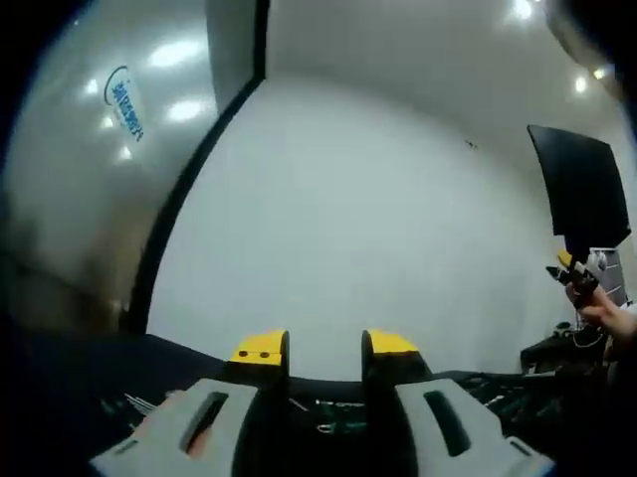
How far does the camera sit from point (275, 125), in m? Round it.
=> 0.88
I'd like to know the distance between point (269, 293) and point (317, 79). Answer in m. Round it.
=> 1.30
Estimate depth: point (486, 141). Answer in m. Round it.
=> 1.22
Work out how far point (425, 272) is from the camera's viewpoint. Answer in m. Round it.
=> 0.76
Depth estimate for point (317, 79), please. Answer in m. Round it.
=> 1.09
